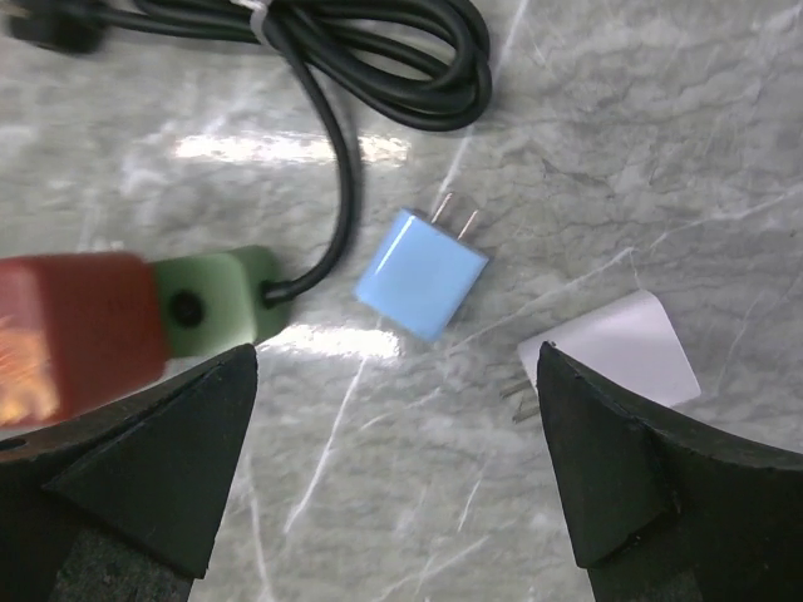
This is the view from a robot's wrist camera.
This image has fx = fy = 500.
If the red block at (82, 335) is towed to the right on screen, is it being pulled toward the plug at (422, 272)?
[1] no [2] yes
Answer:
[2] yes
If the camera pans steadily, which direction, right or left, keeps the red block at (82, 335) in view the longest?
[1] left [2] right
Answer:
[1] left
